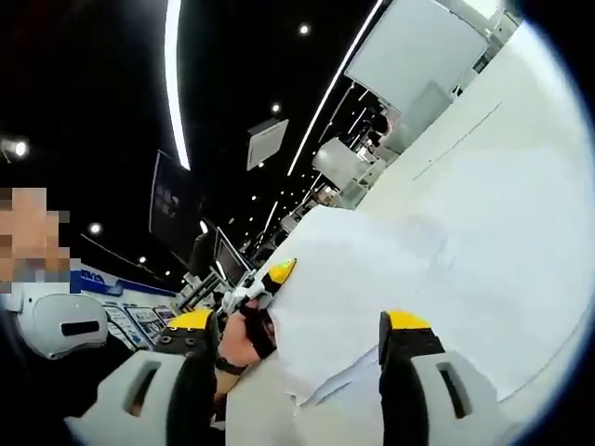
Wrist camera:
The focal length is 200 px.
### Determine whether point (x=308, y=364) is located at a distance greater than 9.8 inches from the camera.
no

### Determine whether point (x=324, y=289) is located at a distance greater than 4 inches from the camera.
yes

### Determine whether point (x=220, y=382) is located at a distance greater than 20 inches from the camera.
no

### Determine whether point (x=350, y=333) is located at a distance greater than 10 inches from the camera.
no

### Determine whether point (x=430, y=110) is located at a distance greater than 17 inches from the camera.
yes

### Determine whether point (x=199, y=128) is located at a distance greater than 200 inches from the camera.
no

